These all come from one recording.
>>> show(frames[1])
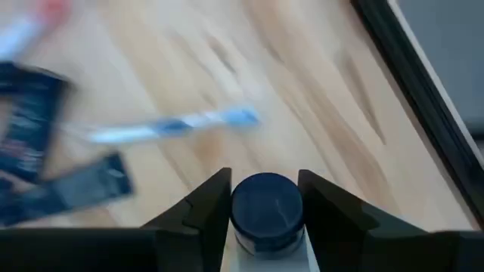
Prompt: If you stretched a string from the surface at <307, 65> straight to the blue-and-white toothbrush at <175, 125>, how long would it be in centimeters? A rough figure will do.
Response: ~15 centimeters.

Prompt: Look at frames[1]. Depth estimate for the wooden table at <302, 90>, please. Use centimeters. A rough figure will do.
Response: ~25 centimeters.

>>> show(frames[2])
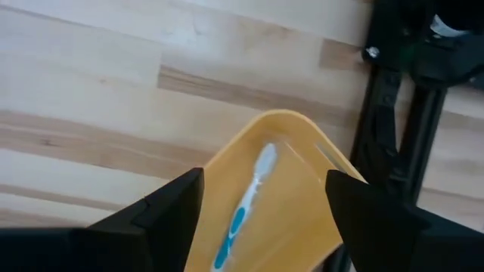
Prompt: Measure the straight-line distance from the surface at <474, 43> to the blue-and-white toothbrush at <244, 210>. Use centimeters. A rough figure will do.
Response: ~28 centimeters.

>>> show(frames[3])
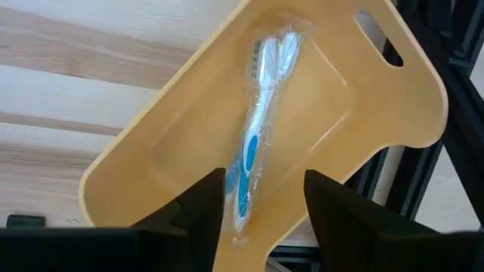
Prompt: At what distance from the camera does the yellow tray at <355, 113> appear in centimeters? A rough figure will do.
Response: ~22 centimeters.

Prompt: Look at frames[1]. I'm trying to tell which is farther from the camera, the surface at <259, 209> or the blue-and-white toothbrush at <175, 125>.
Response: The blue-and-white toothbrush at <175, 125>.

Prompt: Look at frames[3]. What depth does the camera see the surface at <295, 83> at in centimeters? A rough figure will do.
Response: ~21 centimeters.

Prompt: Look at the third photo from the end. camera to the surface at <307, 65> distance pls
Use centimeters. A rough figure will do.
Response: ~25 centimeters.

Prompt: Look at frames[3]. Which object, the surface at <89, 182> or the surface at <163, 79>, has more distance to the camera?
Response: The surface at <163, 79>.

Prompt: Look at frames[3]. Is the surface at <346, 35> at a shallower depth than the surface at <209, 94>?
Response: Yes.

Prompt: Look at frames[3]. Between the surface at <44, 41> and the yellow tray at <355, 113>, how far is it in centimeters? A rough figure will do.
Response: ~26 centimeters.

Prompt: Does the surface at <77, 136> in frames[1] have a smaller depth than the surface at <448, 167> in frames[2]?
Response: Yes.

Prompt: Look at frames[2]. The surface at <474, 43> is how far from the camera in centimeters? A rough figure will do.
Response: ~23 centimeters.

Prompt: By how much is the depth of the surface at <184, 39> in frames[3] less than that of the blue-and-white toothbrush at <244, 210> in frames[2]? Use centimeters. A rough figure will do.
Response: 7 centimeters.

